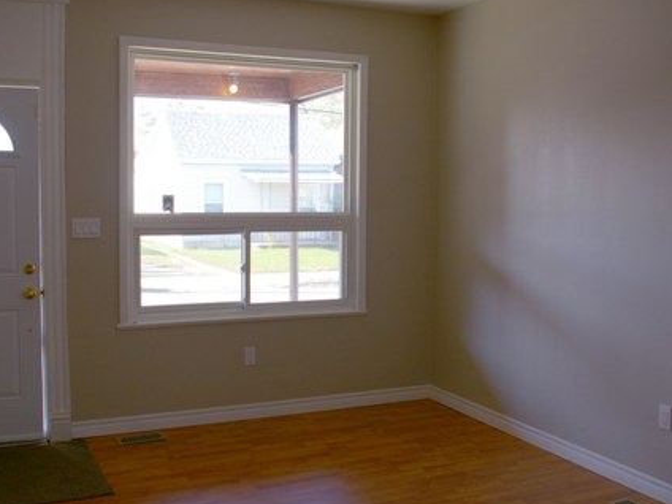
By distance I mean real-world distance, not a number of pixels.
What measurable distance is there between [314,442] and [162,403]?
0.98 m

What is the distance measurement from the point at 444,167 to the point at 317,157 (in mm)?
894

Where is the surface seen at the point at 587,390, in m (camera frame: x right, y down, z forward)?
(1.33, 0.73, 4.00)

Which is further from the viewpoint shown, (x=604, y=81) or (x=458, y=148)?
(x=458, y=148)

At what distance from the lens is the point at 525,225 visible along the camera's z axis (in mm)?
4431

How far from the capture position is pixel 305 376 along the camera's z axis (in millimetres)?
4969

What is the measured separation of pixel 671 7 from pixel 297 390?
10.2ft

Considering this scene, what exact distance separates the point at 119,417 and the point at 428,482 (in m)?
1.90

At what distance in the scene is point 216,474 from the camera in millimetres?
3860

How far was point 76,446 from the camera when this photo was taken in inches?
166

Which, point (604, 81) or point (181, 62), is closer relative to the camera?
point (604, 81)

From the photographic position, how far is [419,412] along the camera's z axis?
5002 mm

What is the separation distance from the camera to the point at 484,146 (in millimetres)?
4764

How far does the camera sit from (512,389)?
180 inches

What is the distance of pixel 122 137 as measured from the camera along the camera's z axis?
14.3 ft

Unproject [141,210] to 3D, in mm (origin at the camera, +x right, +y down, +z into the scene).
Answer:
(-1191, -258, 4545)

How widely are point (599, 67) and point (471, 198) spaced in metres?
1.30

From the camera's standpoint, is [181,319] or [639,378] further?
[181,319]

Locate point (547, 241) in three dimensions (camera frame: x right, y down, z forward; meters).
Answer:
(1.20, -0.06, 4.26)

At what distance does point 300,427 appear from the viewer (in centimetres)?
466

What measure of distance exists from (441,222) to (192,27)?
2.12 meters
